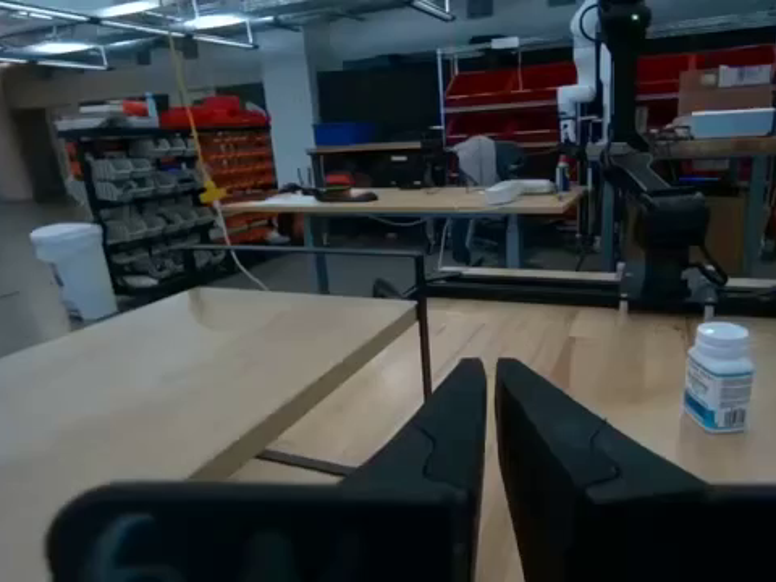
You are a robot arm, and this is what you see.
Q: How far the fingers are from the white bottle @ (721, 369), in cm? Roughly is fine.
A: It measures 38 cm.
